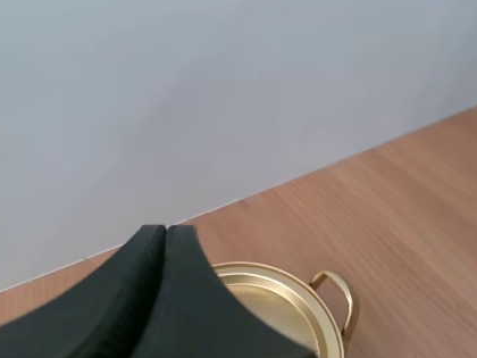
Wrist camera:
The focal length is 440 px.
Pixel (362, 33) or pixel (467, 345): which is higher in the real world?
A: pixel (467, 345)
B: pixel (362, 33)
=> B
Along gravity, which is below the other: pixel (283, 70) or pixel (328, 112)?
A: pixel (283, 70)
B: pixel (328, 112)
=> B
